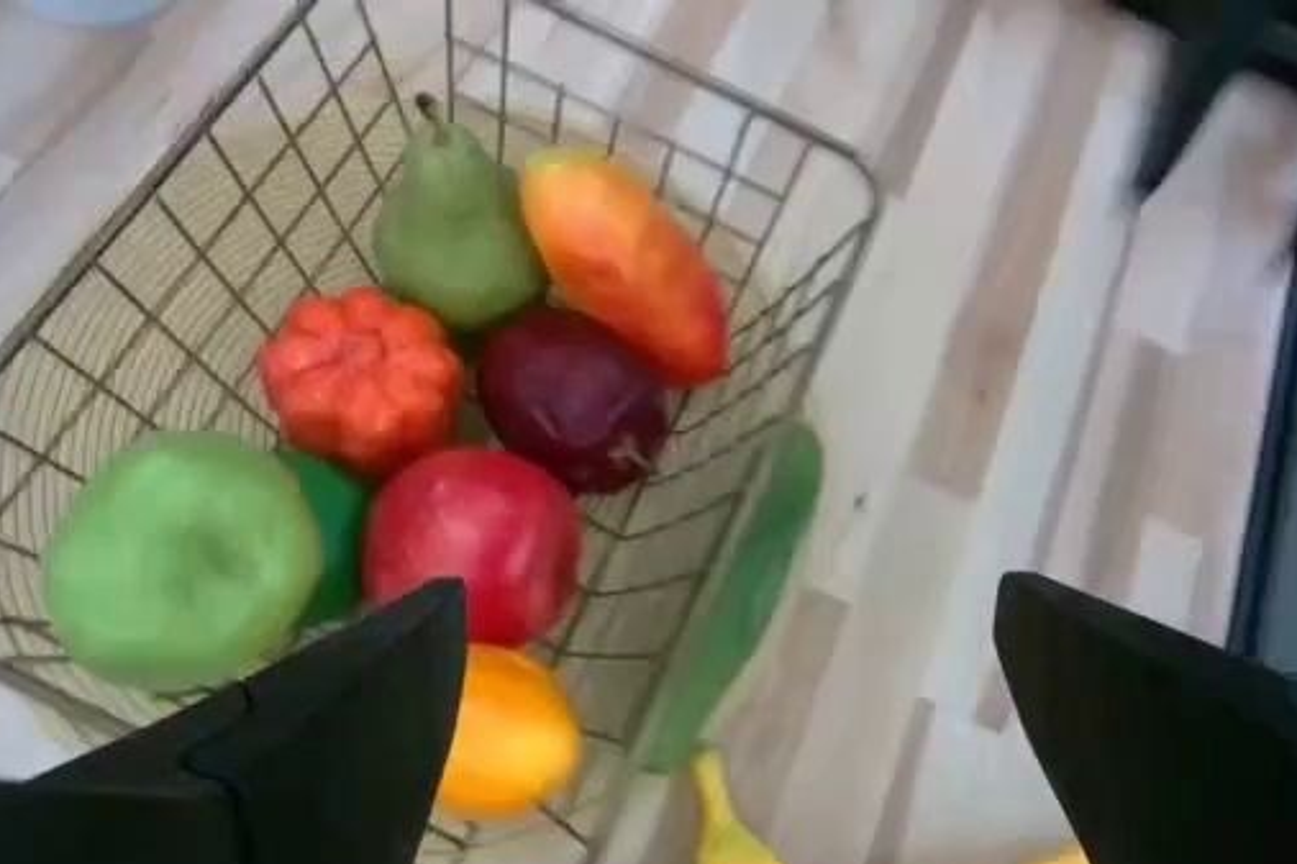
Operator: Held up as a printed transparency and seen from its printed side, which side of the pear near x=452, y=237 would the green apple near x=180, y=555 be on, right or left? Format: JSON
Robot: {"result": "left"}
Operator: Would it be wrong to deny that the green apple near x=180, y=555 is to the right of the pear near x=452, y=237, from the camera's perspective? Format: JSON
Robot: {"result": "no"}
